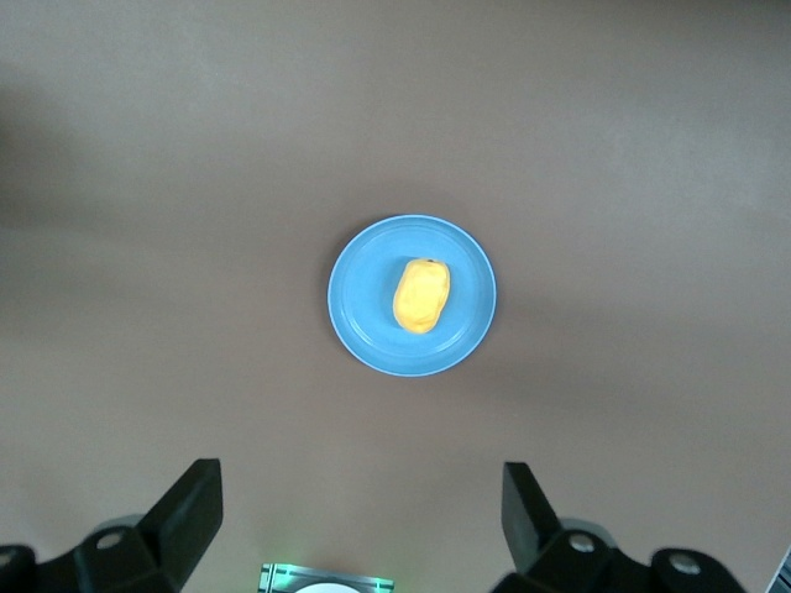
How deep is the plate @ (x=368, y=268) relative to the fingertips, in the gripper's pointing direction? Around 41.2 cm.
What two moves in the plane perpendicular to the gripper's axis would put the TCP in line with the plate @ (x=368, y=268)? Left: 2.0 cm, up: 4.8 cm.
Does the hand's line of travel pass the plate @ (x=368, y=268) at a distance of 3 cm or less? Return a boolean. False
